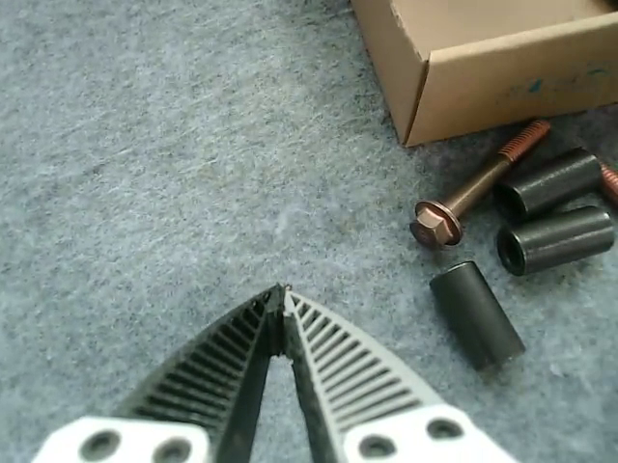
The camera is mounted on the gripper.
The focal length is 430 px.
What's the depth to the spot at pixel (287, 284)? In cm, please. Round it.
about 17 centimeters

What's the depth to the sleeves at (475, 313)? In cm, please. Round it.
about 15 centimeters

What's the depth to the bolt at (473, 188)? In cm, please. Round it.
about 16 centimeters

